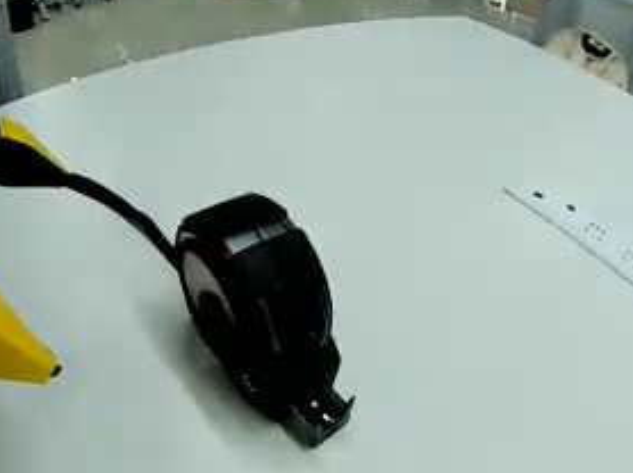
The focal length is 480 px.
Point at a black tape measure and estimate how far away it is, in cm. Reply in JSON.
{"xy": [256, 287], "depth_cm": 18.6}
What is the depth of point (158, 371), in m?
0.241
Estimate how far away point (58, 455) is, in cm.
20.2
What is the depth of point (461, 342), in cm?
26.2
